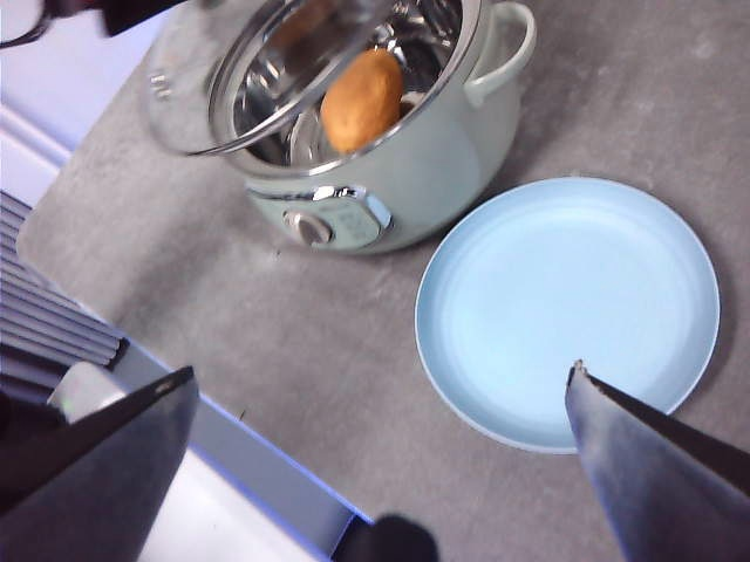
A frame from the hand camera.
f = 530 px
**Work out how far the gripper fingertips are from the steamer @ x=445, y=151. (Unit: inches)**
10.6 inches

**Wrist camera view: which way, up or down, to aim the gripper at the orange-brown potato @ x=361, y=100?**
up

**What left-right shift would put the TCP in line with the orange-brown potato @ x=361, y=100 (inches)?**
left 0.7 inches

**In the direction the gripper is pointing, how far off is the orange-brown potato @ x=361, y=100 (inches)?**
13.2 inches

